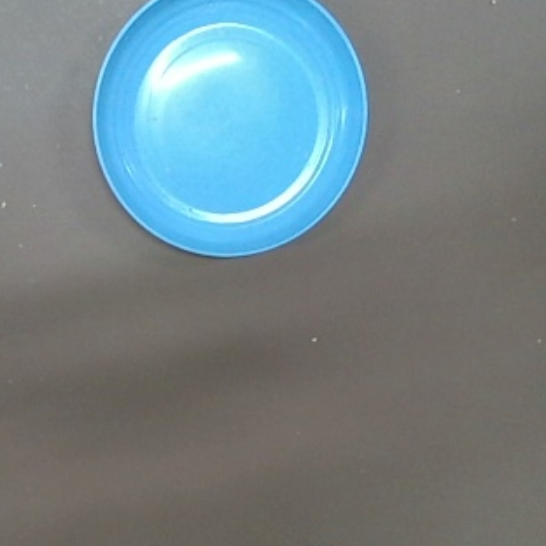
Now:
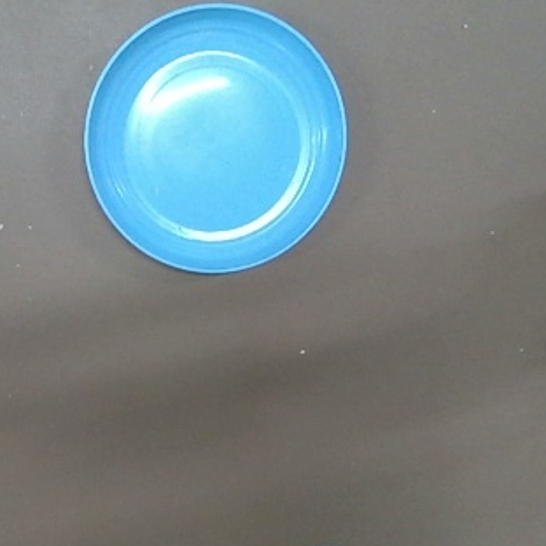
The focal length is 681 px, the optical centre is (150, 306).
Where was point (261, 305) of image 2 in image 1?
[273, 290]
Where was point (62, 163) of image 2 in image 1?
[68, 139]
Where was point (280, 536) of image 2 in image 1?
[287, 527]
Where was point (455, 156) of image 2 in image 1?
[478, 139]
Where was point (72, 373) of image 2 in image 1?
[76, 358]
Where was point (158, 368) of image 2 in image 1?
[165, 354]
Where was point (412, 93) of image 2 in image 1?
[435, 72]
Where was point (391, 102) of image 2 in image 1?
[413, 80]
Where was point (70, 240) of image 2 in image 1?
[76, 220]
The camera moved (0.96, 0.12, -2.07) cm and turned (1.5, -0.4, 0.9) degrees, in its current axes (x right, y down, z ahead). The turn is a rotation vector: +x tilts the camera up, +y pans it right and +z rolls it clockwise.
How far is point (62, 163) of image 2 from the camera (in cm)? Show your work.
In image 1: (68, 139)
Lens distortion: small
Without the rotation = (68, 139) rotated by (-1.5, 0.4, -0.9) degrees = (71, 159)
Parallax in x = 71 - 62 = 9 px, too small to triangulate
Depth ≈ 53.1 cm
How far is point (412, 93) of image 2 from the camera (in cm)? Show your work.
In image 1: (435, 72)
Lens distortion: small
Without the rotation = (435, 72) rotated by (-1.5, 0.4, -0.9) degrees = (435, 87)
Parallax in x = 435 - 412 = 23 px
Pixels from centre = 435 - 150 = 285 px
Depth = (focal length * move right - pixels from centre * move ahead) / parallax = (681 * 0.96 - 285 * (-2.07)) / 23 = (653.76 - (-589.95)) / 23 = 1243.71 / 23 = 54.1 cm
